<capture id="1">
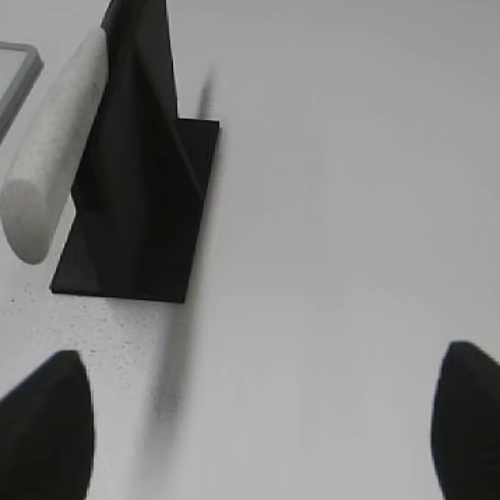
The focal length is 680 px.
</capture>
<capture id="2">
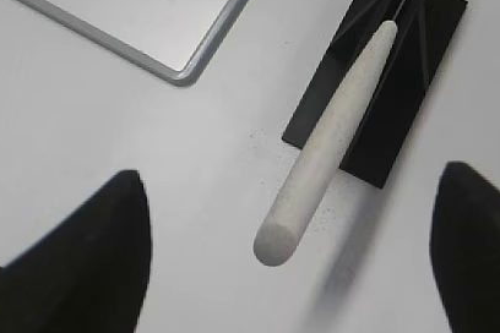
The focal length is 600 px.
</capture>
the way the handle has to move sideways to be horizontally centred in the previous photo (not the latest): right.
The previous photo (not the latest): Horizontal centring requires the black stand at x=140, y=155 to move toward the right.
